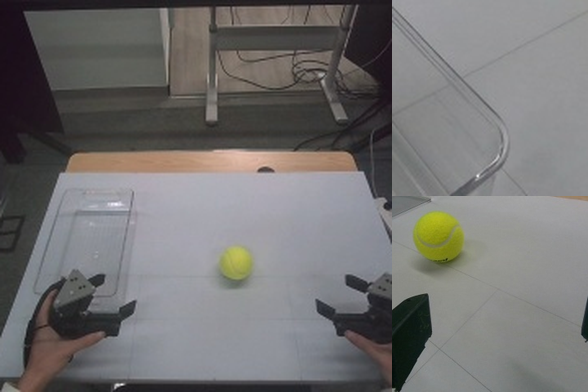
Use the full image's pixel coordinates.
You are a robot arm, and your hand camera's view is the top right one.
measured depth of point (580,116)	0.19 m
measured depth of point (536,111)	0.19 m
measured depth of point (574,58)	0.21 m
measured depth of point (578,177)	0.16 m
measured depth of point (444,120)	0.18 m
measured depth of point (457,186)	0.15 m
